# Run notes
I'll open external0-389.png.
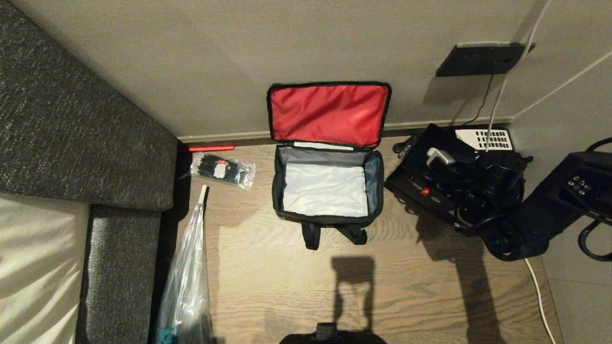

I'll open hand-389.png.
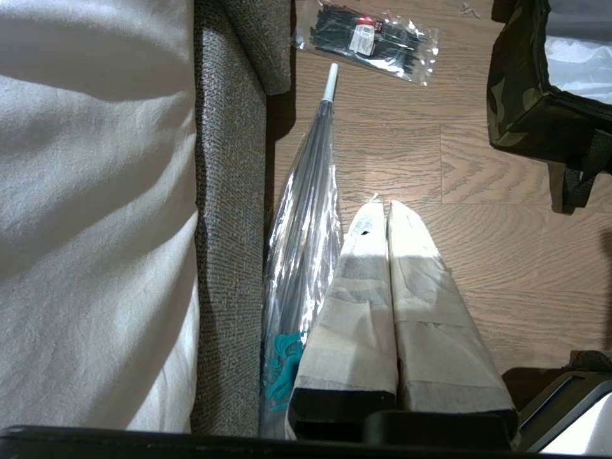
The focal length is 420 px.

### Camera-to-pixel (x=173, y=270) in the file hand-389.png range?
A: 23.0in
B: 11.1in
B

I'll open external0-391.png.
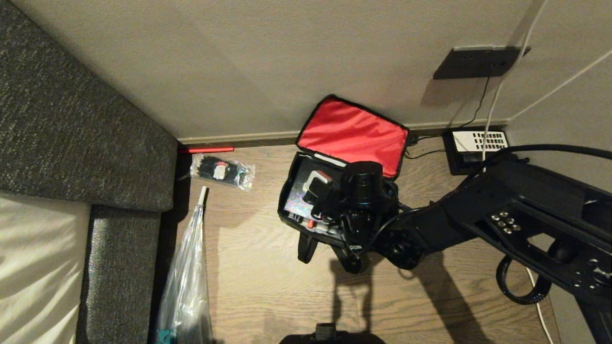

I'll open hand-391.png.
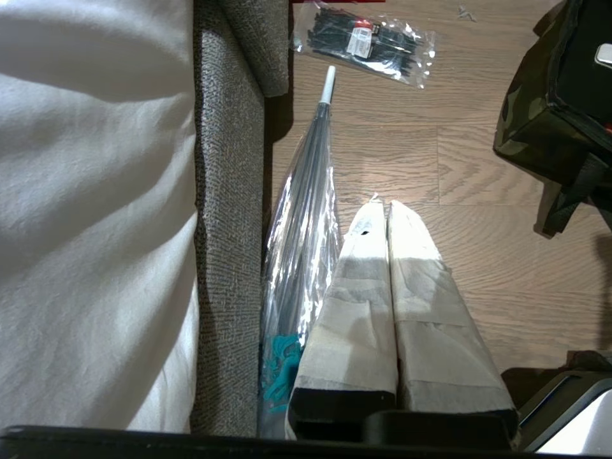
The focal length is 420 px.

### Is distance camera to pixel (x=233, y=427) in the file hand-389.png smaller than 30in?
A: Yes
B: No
A

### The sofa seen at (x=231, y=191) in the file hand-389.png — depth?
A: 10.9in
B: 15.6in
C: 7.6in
B

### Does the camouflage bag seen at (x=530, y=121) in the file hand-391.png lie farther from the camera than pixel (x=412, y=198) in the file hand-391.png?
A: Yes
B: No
B

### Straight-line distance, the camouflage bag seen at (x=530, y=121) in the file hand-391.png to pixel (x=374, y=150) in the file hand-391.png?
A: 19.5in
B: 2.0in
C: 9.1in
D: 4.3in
C

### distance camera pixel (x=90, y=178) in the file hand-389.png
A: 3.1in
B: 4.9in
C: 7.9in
C

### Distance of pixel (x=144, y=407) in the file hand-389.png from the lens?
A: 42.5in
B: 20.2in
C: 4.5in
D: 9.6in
D

